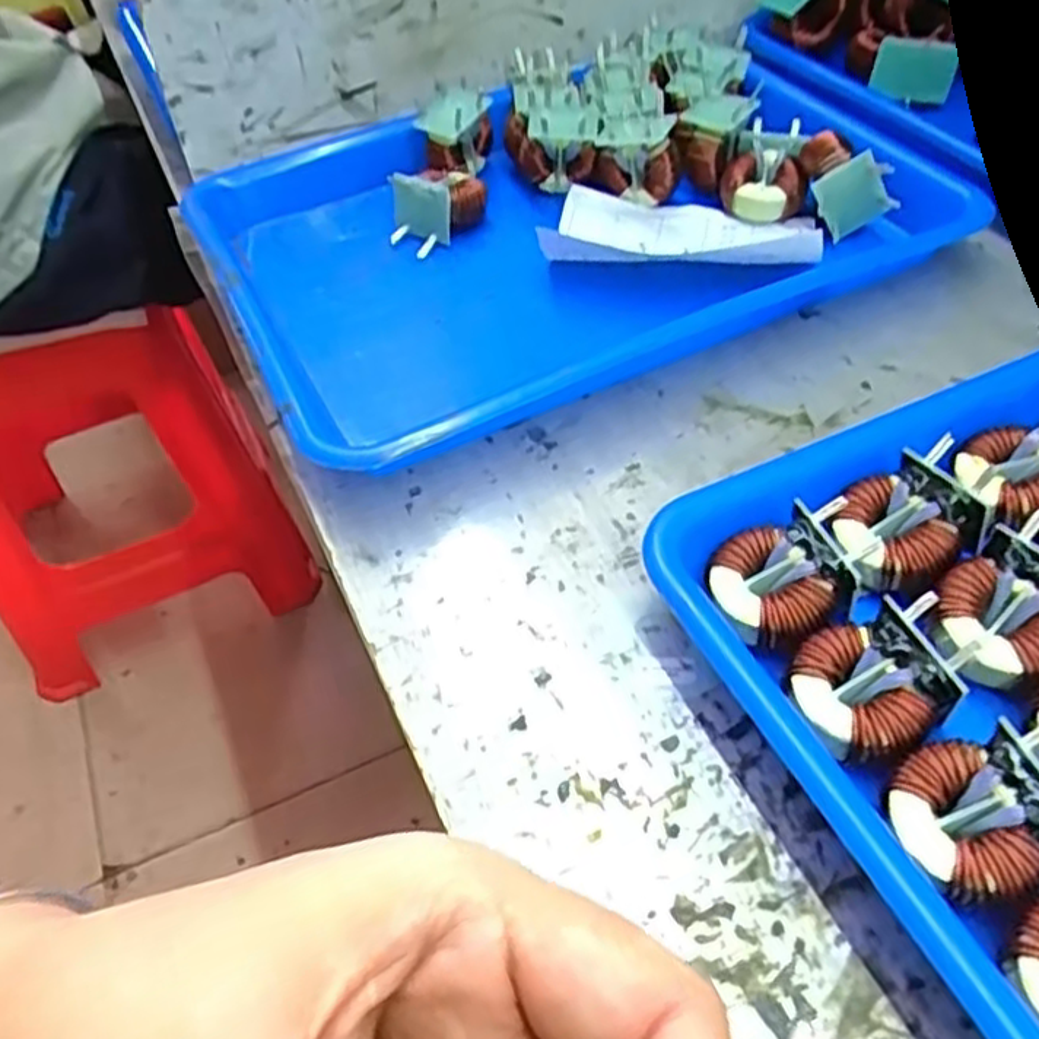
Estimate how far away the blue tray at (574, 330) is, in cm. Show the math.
Endpoints: (284, 426), (985, 193)
Real size ≈ 36.3 cm
Size in pixels = sqrt((985 - 284)^2 + (426 - 193)^2) = 739 px
Focal length ≈ 900 px
Distance from the camera = focal length * real size / size in pixels = 900 * 36.3 / 739 = 44.2 cm
